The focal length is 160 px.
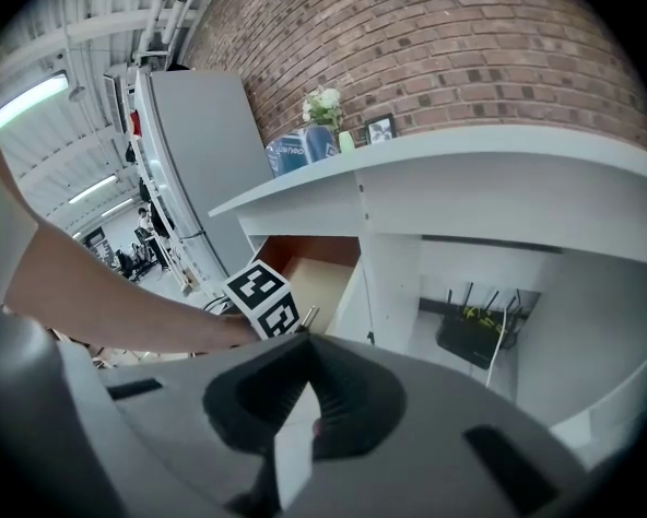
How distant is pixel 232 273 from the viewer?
0.719m

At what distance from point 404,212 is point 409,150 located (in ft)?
0.285

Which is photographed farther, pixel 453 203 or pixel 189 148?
pixel 189 148

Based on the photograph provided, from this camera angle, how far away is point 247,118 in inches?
25.84

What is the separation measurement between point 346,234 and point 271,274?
0.105 meters

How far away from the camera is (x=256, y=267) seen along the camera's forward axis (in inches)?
7.93

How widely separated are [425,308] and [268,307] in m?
0.855

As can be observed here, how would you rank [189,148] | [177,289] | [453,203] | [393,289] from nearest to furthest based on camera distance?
1. [453,203]
2. [393,289]
3. [189,148]
4. [177,289]

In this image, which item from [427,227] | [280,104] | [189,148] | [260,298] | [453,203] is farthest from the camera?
[280,104]

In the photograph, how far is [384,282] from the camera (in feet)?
0.838

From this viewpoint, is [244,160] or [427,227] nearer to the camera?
[427,227]

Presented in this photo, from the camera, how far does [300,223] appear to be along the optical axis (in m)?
0.244

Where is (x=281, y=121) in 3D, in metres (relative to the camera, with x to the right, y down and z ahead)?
(-0.211, -0.719, 0.693)

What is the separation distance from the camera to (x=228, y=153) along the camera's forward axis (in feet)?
2.053

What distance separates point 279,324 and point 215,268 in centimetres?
65.0

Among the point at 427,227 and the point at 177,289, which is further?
the point at 177,289

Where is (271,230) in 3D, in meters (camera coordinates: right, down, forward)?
(-0.099, -0.055, 0.302)

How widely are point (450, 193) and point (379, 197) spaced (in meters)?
0.066

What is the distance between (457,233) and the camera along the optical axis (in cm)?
12.6

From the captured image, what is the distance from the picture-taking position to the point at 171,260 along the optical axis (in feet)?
4.262

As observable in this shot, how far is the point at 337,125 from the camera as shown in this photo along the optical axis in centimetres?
52.9

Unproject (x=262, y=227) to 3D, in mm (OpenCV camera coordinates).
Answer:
(-123, -63, 317)

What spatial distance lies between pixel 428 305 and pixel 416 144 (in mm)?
878
